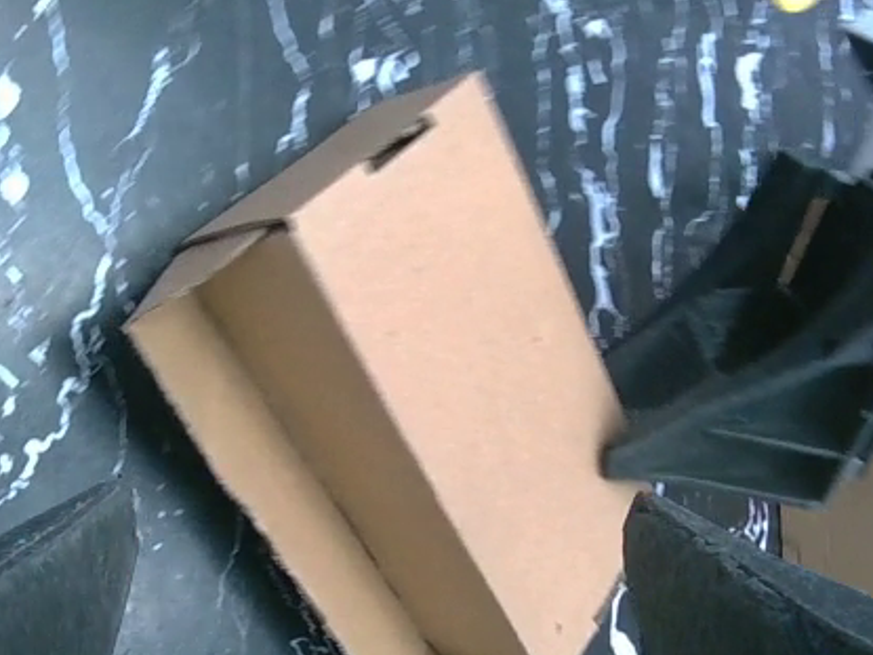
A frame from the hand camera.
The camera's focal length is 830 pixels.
To reach the box at pixel (x=369, y=348), which way would the cardboard at pixel (x=859, y=542) need to slide across the image, right or left?
(A) right
(B) left
B

When the cardboard at pixel (x=859, y=542) is moved over to the box at pixel (x=369, y=348), does it end up farther from the camera or closer to it?
(A) closer
(B) farther
A

For moving the box at pixel (x=369, y=348) to the cardboard at pixel (x=859, y=542), state the direction in the image: up or down.
(A) down
(B) up
A

